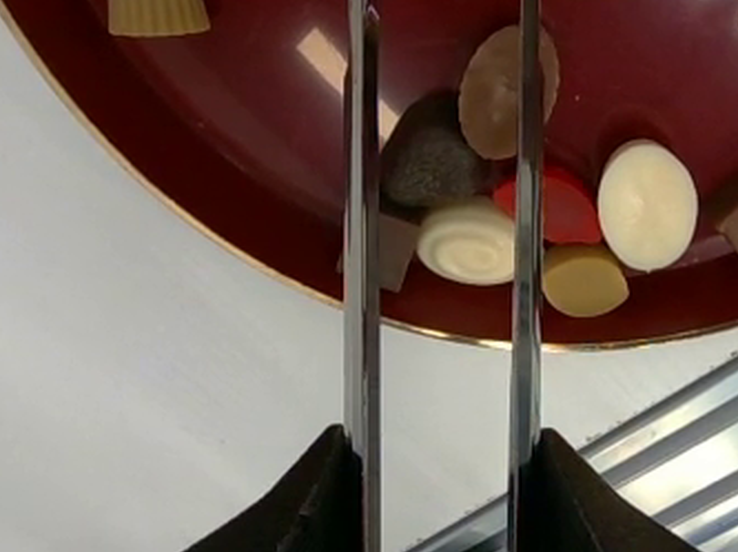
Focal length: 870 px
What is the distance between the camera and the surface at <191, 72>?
~259 mm
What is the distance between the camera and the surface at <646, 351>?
~285 mm
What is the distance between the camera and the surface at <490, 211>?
~253 mm
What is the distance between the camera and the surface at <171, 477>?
~350 mm
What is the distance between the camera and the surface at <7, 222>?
~299 mm
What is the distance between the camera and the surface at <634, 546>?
~89 mm
